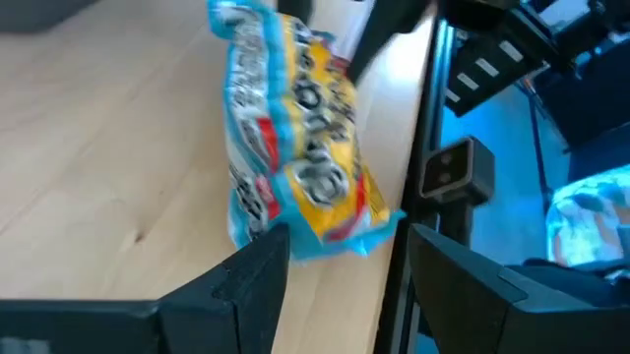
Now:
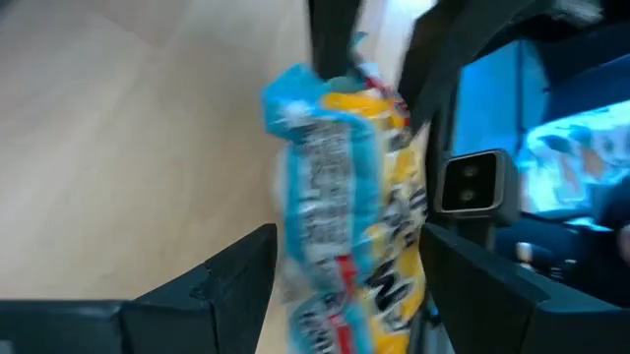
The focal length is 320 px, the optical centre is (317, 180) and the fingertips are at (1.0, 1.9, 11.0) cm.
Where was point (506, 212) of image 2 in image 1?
[478, 186]
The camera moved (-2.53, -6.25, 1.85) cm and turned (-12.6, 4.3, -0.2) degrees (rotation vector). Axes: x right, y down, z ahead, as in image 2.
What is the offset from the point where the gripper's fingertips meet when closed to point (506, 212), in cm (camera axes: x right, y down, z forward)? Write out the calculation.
Same point in image 1: (478, 186)
Lens distortion: small
With the camera's turn undone = (478, 186) rotated by (12.6, -4.3, 0.2) degrees = (452, 116)
Parallax in y = 116 - 212 = -96 px
Pixels from centre = 116 - 180 = -64 px
Depth = (focal length * move down - pixels from centre * move ahead) / parallax = (320 * (-6.25) - (-64) * 1.85) / (-96) = (-2000 - (-118.4)) / (-96) = -1881.6 / (-96) = 19.6 cm
Right of the camera = (x - centre x) * depth / focal length = (506 - 317) * 19.6 / 320 = 11.6 cm
Down from the camera = (y - centre y) * depth / focal length = (212 - 180) * 19.6 / 320 = 2.0 cm
Offset = (right, down, depth) - fingertips = (11.6, 2.0, 19.6) - (1.0, 1.9, 11.0) = (10.6, 0.1, 8.6) cm
Between the fingers? no
